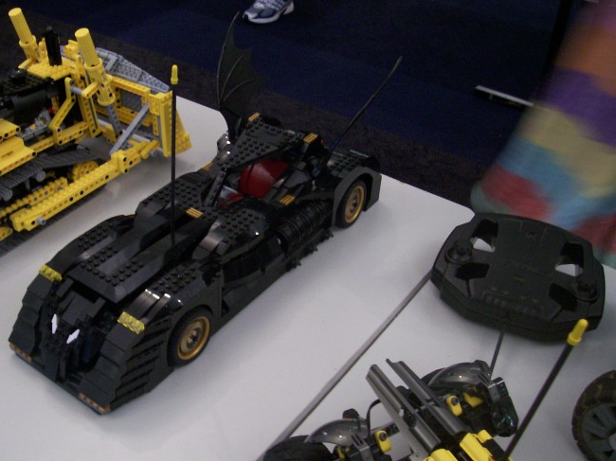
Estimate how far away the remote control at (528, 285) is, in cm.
76.1
